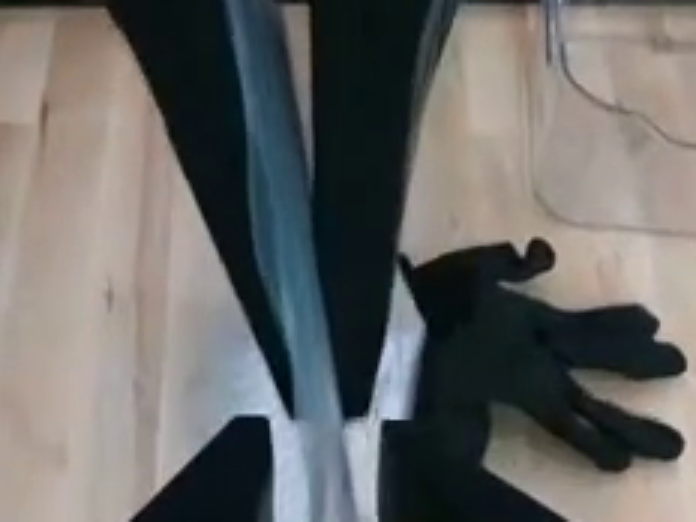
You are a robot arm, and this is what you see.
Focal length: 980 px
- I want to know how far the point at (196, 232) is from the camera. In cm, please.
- 54.6 centimeters
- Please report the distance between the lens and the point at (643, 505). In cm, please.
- 47.9 centimeters
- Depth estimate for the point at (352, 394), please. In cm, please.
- 11.1 centimeters
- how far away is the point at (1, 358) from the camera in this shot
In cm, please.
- 49.5 centimeters
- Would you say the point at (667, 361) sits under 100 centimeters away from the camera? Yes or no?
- yes
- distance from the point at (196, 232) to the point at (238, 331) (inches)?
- 2.7 inches
